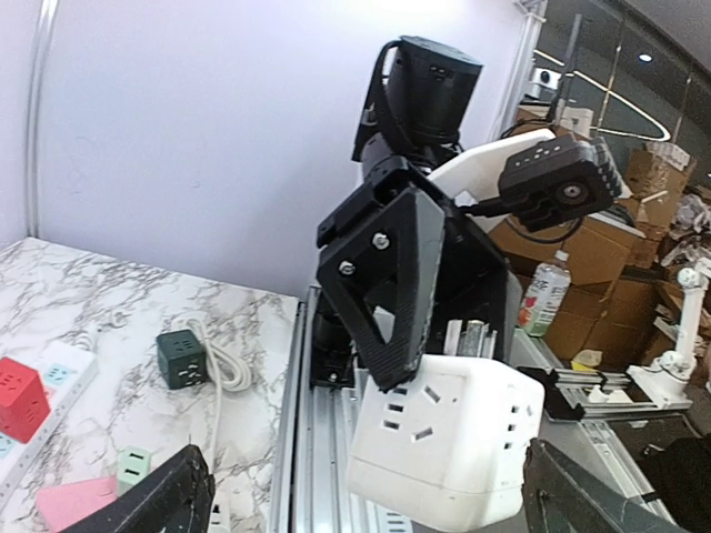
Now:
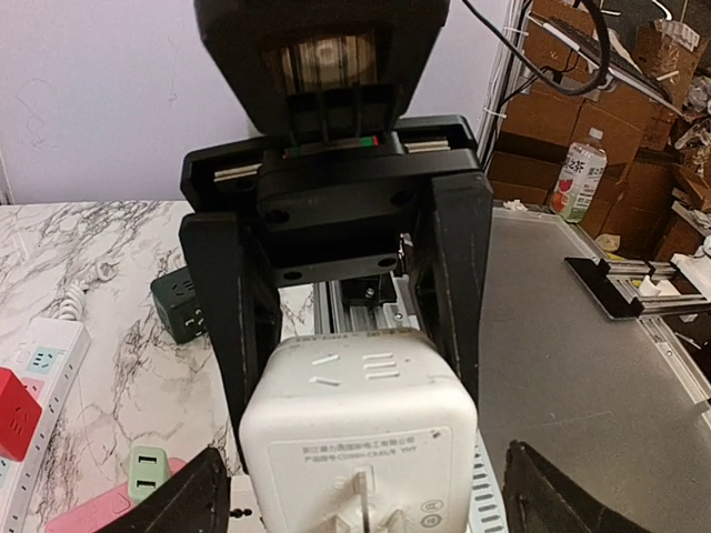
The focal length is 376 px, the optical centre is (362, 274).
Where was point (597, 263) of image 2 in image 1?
[548, 373]
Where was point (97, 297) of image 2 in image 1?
[107, 338]
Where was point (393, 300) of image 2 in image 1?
[352, 386]
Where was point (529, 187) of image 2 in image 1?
hidden
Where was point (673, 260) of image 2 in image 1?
[629, 371]
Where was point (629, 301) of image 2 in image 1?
[573, 406]
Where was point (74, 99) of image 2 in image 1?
[114, 165]
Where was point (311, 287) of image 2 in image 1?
[286, 366]
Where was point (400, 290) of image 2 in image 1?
[360, 378]
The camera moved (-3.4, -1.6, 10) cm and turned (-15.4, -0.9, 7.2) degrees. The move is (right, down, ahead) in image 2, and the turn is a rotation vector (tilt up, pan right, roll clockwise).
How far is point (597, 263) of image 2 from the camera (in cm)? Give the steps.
In image 1: (548, 373)
Lens distortion: too large to triangulate
Depth ≈ 62.3 cm
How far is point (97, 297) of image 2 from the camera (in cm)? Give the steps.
In image 1: (107, 338)
Lens distortion: too large to triangulate
Depth ≈ 40.3 cm
